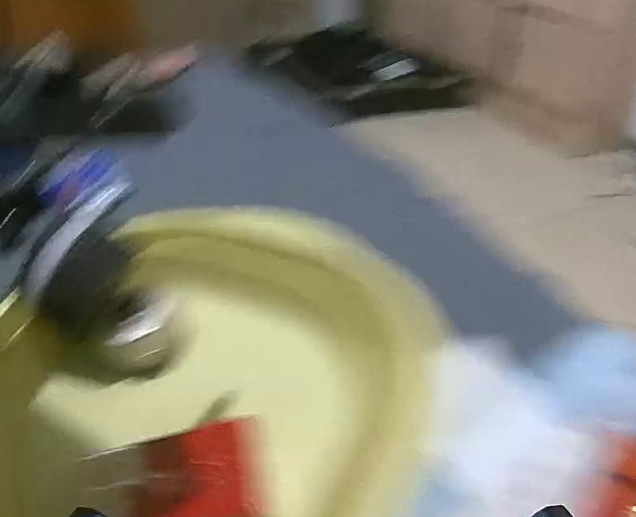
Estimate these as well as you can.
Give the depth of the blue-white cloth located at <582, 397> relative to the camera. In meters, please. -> 0.25 m.
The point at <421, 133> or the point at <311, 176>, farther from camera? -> The point at <421, 133>.
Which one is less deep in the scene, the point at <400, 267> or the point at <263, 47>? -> The point at <400, 267>.
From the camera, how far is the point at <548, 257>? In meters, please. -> 1.11 m.
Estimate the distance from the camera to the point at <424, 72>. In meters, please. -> 1.71 m.
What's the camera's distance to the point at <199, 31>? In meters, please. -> 1.80 m.
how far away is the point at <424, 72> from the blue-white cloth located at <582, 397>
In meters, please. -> 1.67 m.
